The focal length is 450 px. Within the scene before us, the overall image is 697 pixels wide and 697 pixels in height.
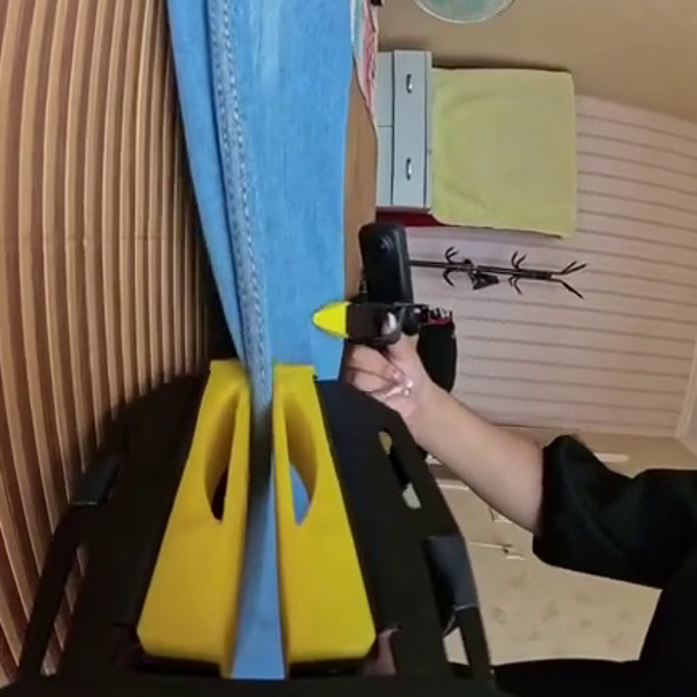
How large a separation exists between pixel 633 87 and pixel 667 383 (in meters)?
2.34

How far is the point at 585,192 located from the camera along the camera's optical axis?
3.03 metres

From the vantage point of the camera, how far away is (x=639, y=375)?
3393mm

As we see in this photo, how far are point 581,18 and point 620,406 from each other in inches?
113.02

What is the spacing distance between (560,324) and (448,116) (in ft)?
5.56

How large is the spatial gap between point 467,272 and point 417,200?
2.306 feet

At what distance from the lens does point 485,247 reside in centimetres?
309.1

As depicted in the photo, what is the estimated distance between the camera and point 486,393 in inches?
133.50

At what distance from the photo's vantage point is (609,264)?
3.17 metres

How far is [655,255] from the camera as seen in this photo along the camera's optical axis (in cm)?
315.0

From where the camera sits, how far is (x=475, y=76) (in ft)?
8.49

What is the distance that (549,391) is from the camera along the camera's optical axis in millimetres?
3406

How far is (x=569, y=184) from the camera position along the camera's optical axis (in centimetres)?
274.1

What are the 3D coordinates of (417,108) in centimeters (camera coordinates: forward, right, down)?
(254.6, 45.7, -144.6)

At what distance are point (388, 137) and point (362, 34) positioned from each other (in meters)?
1.50

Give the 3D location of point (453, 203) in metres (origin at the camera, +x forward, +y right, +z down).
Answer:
(2.808, 0.684, -0.920)

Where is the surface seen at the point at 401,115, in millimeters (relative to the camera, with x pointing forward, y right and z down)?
(2551, 356, -1402)

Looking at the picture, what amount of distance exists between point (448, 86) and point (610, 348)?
228.4 centimetres
